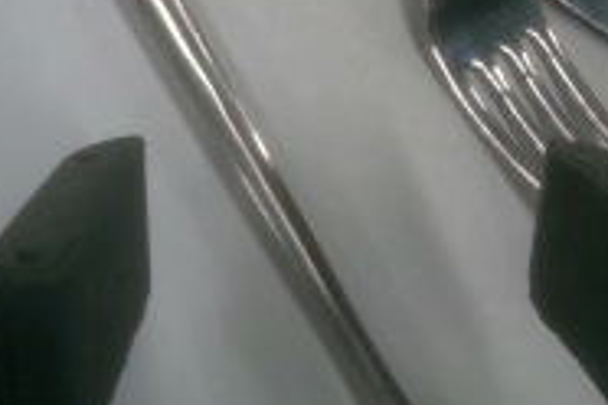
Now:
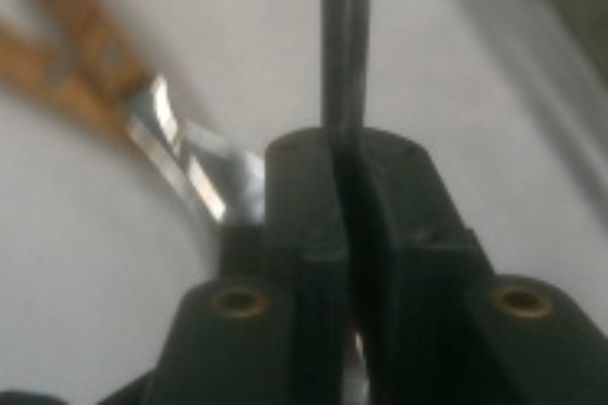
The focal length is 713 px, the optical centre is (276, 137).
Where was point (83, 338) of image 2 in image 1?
[239, 75]
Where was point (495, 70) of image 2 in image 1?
out of view
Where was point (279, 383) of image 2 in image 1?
on the gripper
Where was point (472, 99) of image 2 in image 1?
out of view
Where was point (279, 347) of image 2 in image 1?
on the gripper
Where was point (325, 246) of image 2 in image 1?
on the gripper
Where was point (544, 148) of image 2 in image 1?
out of view
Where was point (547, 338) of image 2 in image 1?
on the gripper
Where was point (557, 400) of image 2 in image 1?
on the gripper
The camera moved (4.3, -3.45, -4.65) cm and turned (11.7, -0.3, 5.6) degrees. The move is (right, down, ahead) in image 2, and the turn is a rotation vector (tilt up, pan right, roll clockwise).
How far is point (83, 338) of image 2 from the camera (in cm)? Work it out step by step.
Same point in image 1: (239, 75)
Lens distortion: small
With the camera's turn undone = (239, 75) rotated by (-11.7, 0.3, -5.6) degrees = (244, 225)
Shift in x = 244 − 83 = 161 px
Pixels from centre = 244 − 276 = -32 px
Depth = (focal length × move right − pixels from centre × move ahead) ÷ shift = (713 × 4.3 − (-32) × (-4.65)) ÷ 161 = (3065.9 − 148.8) ÷ 161 = 2917.1 ÷ 161 = 18.1 cm
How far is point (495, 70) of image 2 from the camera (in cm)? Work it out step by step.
Same point in image 1: out of view, so can't triangulate
Estimated depth ≈ 21.0 cm
